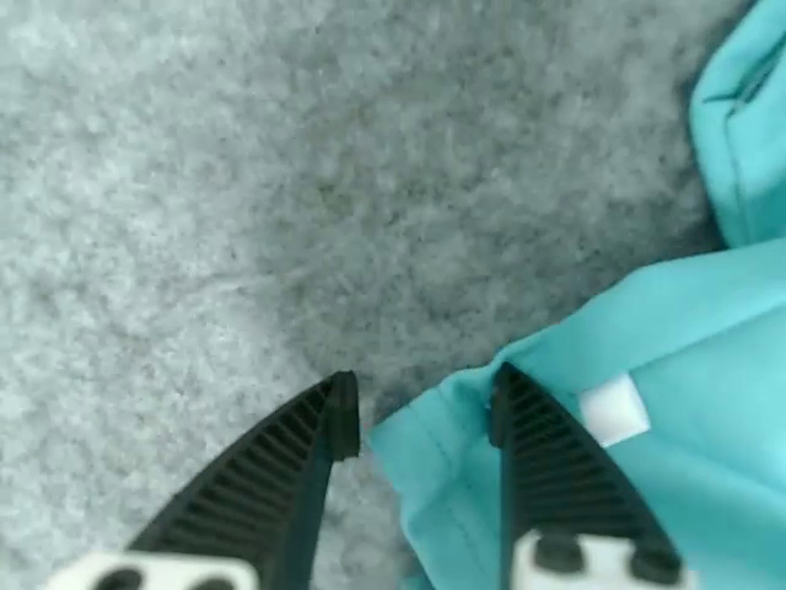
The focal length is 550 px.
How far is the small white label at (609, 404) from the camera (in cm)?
11.2
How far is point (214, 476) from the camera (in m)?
0.09
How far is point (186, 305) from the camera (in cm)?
11.6
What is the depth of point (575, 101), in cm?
10.7
